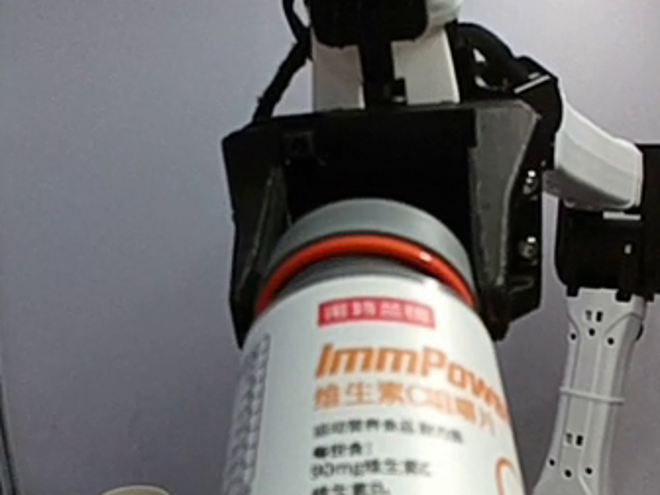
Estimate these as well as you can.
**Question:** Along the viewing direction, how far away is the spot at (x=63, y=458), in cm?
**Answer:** Approx. 87.5 centimetres.

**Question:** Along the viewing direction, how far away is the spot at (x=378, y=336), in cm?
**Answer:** Approx. 10.4 centimetres.

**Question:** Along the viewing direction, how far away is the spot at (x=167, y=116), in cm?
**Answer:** Approx. 80.2 centimetres.

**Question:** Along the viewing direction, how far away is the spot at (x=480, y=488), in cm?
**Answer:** Approx. 8.5 centimetres.

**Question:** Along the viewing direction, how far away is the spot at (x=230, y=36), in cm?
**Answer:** Approx. 77.6 centimetres.

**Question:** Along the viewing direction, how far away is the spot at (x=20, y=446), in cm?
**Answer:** Approx. 89.4 centimetres.

